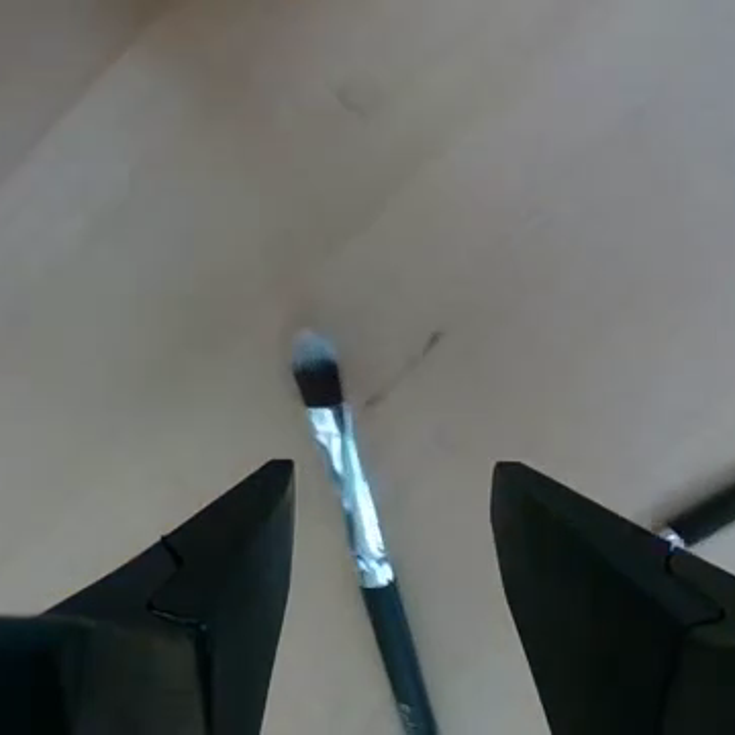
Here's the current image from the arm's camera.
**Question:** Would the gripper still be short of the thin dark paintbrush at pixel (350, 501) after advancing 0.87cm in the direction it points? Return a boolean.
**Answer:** true

